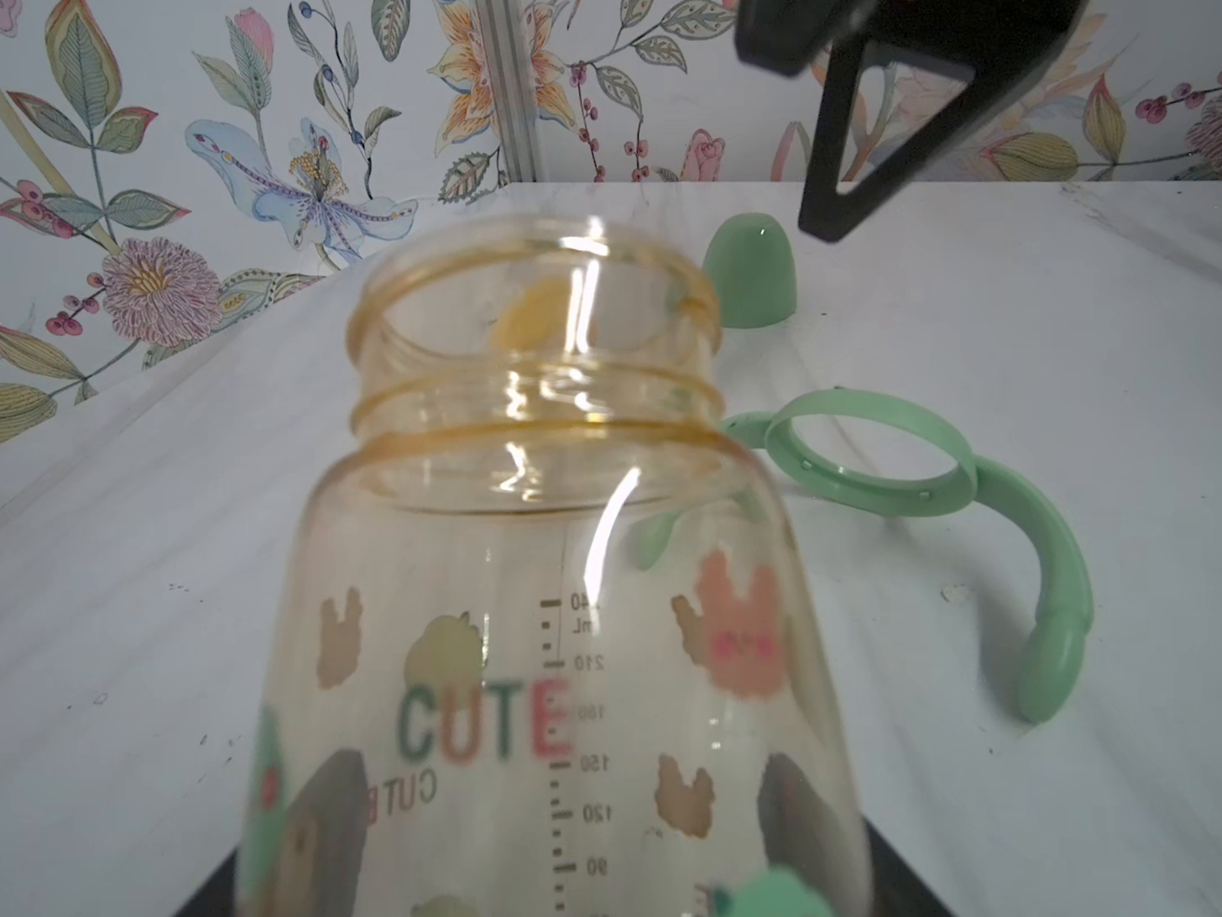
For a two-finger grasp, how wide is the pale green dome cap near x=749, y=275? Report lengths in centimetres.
4.7

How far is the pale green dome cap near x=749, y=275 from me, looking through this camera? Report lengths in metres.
0.325

